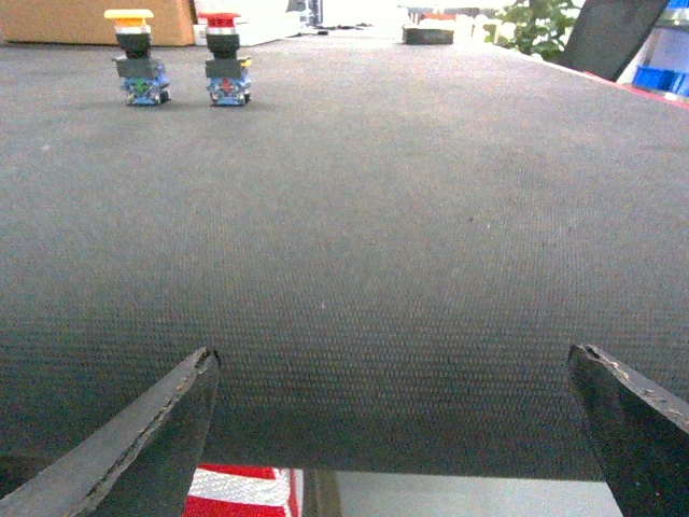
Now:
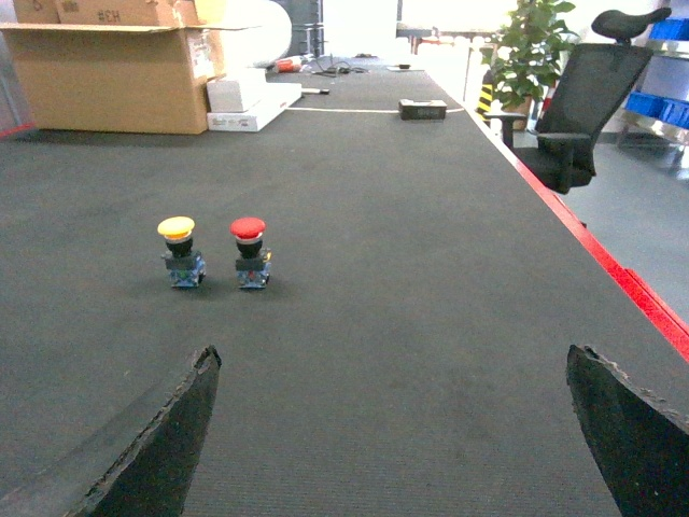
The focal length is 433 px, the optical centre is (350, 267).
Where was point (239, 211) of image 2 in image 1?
hidden
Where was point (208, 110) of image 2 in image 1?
[194, 21]
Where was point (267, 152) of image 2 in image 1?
[257, 53]
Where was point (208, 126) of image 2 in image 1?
[194, 40]
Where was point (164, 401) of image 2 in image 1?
on the gripper
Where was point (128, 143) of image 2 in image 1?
[103, 49]
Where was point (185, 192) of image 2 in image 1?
hidden
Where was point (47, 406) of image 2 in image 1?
out of view
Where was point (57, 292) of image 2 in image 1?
out of view
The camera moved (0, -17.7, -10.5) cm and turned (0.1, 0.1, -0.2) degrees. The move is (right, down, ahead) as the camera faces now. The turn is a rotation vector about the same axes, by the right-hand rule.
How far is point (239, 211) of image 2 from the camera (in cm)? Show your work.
Same point in image 1: hidden, so can't triangulate
Estimated depth ~ 71.5 cm
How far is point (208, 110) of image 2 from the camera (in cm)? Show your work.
Same point in image 1: (194, 21)
Lens distortion: small
With the camera's turn undone = (194, 21) rotated by (-0.1, -0.1, 0.2) degrees = (194, 21)
Disparity in y = 21 - 110 = -89 px
Pixels from centre = 21 - 267 = -246 px
Depth = (focal length * move down - pixels from centre * move ahead) / disparity = (433 * (-17.7) - (-246) * (-10.5)) / (-89) = (-7664.1 - 2583) / (-89) = -10247.1 / (-89) = 115.1 cm
